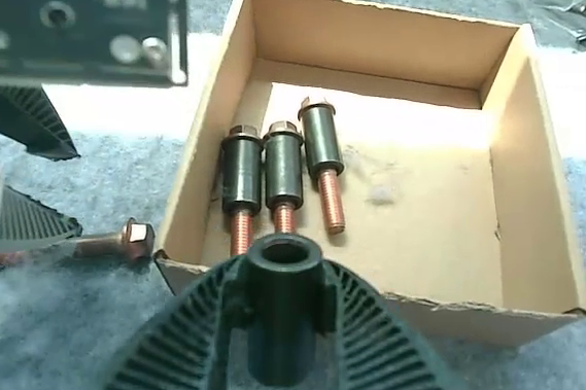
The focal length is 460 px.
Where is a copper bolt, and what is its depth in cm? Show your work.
Location: (328, 180)
Edge pixels: (326, 170), (337, 234)
Size in the image = √((337 - 326)² + (234 - 170)²) = 65 px
Real size ≈ 3.1 cm
Depth = focal length · real size / size in the image = 460 · 3.1 / 65 = 21.9 cm
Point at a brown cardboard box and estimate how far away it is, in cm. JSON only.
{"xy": [467, 243], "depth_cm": 22.5}
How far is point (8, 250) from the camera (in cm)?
14.9
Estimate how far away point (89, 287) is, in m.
0.197
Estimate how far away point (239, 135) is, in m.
0.222
